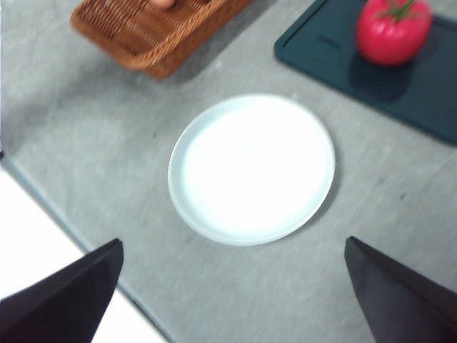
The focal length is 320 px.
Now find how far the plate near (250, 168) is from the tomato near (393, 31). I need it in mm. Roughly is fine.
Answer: 211
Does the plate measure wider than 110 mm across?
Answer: Yes.
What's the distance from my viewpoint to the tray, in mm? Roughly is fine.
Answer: 373
